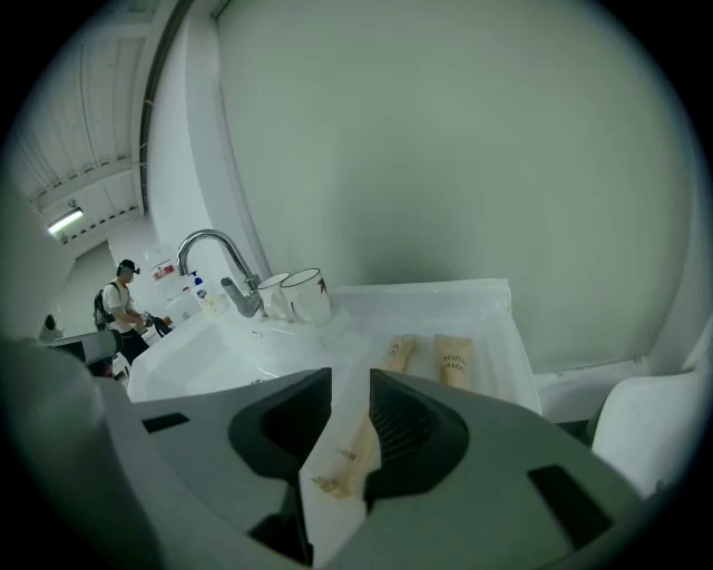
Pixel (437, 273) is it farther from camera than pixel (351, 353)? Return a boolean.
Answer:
True
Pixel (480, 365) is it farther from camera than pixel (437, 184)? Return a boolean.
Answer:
False
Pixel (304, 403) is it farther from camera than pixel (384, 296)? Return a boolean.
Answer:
False
